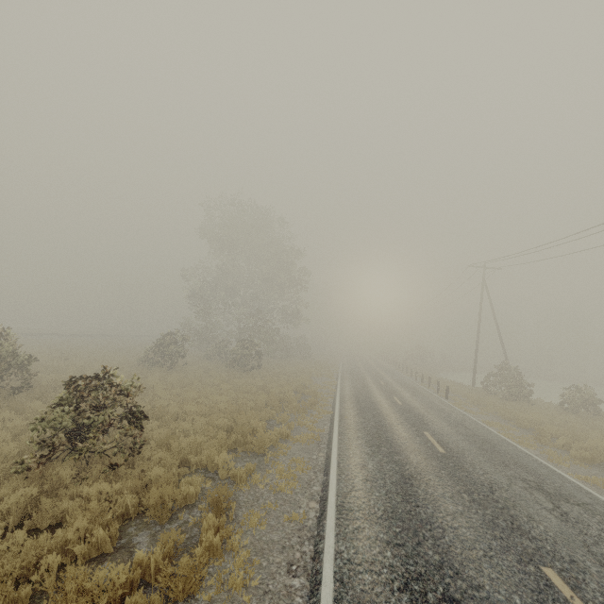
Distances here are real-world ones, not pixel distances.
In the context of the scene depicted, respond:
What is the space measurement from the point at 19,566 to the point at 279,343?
32904 millimetres

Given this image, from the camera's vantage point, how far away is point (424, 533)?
19.0 feet

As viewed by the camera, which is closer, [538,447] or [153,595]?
[153,595]

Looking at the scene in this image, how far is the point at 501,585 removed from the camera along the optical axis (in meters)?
4.64

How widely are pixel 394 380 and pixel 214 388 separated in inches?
671

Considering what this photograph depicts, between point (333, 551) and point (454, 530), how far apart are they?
2.55m

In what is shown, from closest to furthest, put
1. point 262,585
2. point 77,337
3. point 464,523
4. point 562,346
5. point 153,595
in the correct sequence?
point 153,595 → point 262,585 → point 464,523 → point 77,337 → point 562,346

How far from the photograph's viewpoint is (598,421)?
1830cm

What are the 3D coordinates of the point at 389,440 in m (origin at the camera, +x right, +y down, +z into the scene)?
(3.19, 5.05, 11.03)

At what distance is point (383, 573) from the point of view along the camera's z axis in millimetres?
4754

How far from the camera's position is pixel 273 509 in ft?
21.5

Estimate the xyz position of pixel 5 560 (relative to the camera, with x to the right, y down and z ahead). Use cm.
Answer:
(-452, 393, 460)

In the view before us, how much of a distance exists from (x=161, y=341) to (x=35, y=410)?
11949mm

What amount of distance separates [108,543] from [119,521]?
0.97 metres

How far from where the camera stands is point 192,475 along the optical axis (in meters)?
7.56

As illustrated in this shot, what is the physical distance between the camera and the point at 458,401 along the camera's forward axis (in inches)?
858

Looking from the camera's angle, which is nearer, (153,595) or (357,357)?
(153,595)

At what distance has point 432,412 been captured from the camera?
52.9 feet

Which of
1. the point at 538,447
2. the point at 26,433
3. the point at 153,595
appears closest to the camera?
the point at 153,595

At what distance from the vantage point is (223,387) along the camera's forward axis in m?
17.5

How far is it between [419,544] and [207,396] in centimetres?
1195

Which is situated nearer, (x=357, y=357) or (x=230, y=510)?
(x=230, y=510)

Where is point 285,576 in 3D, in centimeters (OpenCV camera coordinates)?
(-26, 435, 479)
